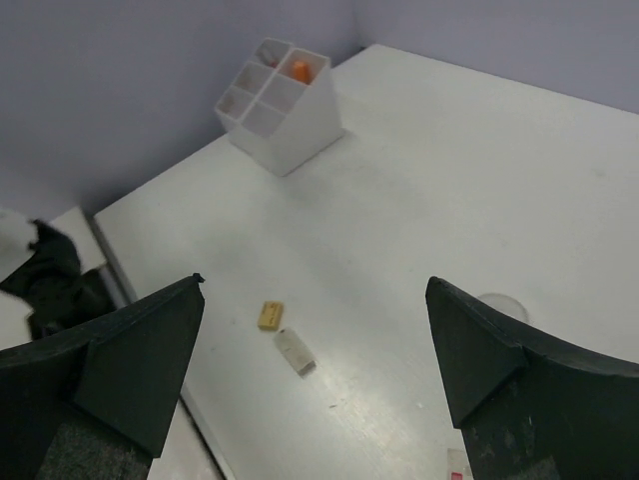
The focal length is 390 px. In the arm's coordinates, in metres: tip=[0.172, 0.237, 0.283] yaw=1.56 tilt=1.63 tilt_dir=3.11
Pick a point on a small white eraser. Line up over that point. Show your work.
Small white eraser: at (296, 352)
Where the gripper would land: (393, 467)
Error right in the picture ≈ -0.091 m
Error up in the picture ≈ 0.112 m
Picture right, in the arm's axes = (cos(yaw), sin(yaw)) = (cos(1.56), sin(1.56)) = (0.011, 1.000)
Picture up, in the arm's axes = (-sin(yaw), cos(yaw)) = (-1.000, 0.011)
Move = error right × picture right + error up × picture up = -0.091 × (0.011, 1.000) + 0.112 × (-1.000, 0.011) = (-0.113, -0.090) m
New position = tip + move = (0.172, 0.237) + (-0.113, -0.090) = (0.059, 0.147) m
Length of the move = √((-0.113)² + (-0.090)²) = 0.144 m
Lined up before moving (within 0.02 m)? 0.144 ≥ 0.02, so no
